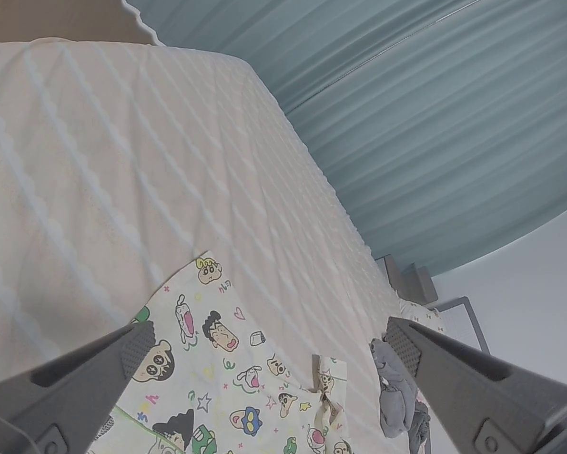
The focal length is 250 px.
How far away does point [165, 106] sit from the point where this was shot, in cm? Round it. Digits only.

41

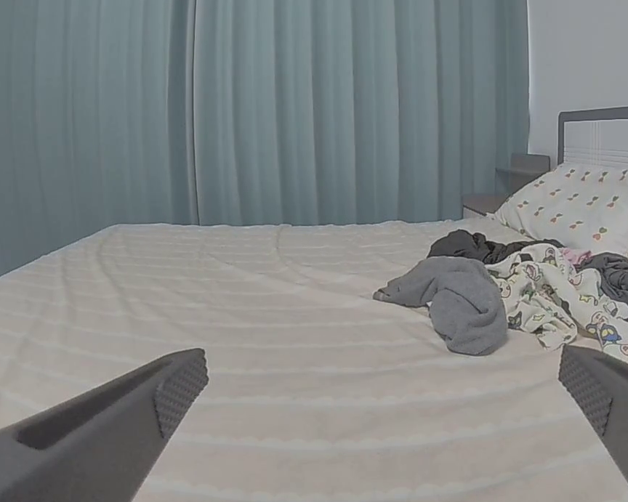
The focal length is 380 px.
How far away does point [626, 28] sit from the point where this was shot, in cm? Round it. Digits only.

84

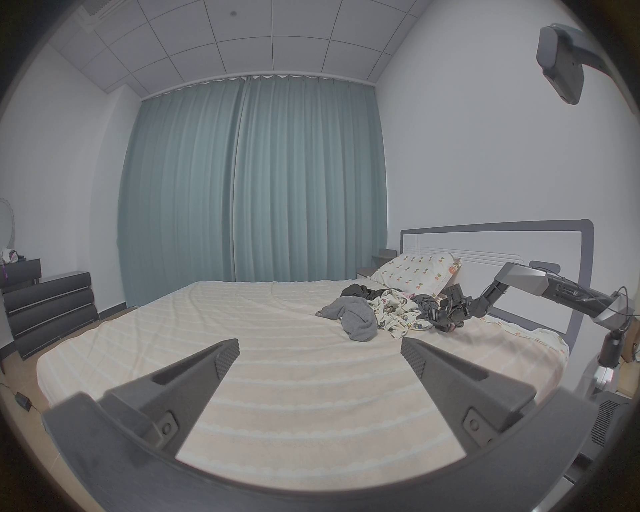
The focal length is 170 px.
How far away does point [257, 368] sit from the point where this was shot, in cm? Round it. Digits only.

42

